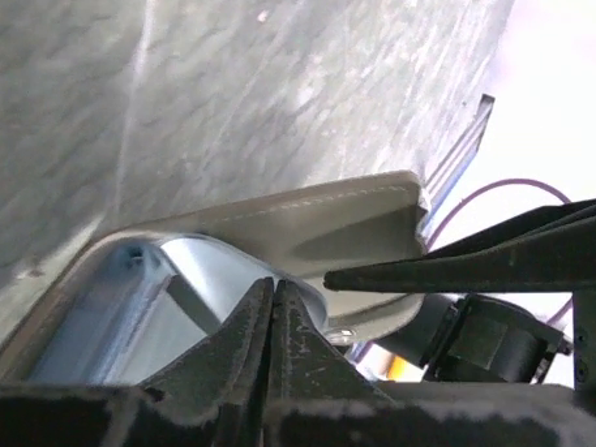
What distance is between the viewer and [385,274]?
0.472 feet

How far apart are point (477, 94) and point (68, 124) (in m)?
0.477

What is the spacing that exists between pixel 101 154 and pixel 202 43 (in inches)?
1.63

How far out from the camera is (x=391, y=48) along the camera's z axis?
0.276m

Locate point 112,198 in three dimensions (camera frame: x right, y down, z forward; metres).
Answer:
(-0.048, -0.006, 0.147)

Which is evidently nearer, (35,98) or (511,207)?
(35,98)

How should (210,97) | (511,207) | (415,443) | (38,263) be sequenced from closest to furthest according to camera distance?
(415,443) < (38,263) < (210,97) < (511,207)

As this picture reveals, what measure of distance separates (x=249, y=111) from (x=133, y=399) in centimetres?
15.9

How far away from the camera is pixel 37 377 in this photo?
0.140 meters

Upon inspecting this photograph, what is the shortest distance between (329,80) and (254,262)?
107 millimetres

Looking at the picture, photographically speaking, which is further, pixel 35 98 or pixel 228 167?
pixel 228 167

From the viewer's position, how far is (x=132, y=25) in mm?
126

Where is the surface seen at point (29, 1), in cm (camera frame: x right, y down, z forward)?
(-4.9, -4.1, 10.3)

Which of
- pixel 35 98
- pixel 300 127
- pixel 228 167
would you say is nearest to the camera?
pixel 35 98

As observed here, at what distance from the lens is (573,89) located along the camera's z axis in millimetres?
569

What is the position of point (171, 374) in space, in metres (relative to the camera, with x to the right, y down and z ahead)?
(-0.019, 0.023, 0.085)

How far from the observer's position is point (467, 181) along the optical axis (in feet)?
2.287

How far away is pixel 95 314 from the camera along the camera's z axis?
145 mm

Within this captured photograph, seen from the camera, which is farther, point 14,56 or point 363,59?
point 363,59

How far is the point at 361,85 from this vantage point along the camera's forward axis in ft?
0.868

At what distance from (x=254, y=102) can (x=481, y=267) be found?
95mm

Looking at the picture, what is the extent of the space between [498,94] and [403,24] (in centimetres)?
38.5

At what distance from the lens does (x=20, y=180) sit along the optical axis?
0.119 meters
